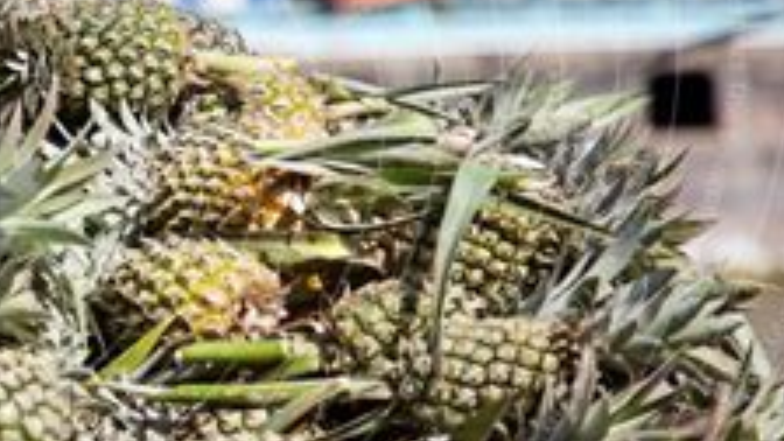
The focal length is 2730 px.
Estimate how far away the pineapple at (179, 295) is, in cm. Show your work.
Edge pixels: (95, 292), (284, 292)
Physical size: about 20.1 cm
Size in pixels = 284 - 95 = 189 px
Distance = focal length * physical size / size in pixels = 2730 * 20.1 / 189 = 290.3 cm
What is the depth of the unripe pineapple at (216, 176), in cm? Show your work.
Edge pixels: (150, 184), (291, 184)
Physical size: about 15.4 cm
Size in pixels = 291 - 150 = 141 px
Distance = focal length * physical size / size in pixels = 2730 * 15.4 / 141 = 298.2 cm
